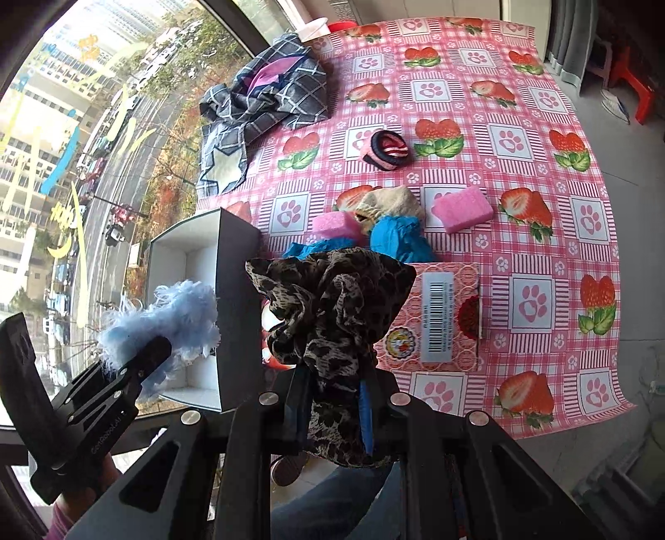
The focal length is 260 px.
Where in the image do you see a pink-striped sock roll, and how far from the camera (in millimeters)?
(387, 150), 319 millimeters

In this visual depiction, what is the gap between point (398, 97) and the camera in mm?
368

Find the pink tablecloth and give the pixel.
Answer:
(540, 232)

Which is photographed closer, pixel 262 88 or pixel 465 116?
pixel 465 116

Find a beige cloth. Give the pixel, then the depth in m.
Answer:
(389,201), 0.317 m

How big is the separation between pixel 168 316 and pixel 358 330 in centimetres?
16.8

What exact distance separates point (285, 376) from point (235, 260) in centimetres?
29.3

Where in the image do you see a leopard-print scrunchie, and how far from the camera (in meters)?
(333, 303), 0.106 meters

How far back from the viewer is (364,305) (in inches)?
4.38

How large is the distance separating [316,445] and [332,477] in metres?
0.482

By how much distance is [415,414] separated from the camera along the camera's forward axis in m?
0.069

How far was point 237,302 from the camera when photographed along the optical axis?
343mm

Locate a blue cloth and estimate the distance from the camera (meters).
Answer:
(397, 239), 0.248 meters

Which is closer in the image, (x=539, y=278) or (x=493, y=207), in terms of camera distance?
(x=539, y=278)

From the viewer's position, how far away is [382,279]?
4.69 inches

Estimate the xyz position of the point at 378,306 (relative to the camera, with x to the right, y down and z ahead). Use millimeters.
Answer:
(20, 10, 116)

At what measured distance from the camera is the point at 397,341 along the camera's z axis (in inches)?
6.76

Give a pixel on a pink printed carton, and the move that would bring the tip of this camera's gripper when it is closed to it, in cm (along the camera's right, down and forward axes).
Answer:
(437, 317), offset (6.8, -1.3, 3.5)

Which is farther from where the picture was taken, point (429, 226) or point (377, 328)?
point (429, 226)

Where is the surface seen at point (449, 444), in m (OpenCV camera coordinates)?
(0.035, 0.049, 0.062)

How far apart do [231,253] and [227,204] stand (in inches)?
6.89

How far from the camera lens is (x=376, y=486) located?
1.504 ft

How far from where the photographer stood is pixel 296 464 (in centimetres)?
67.3
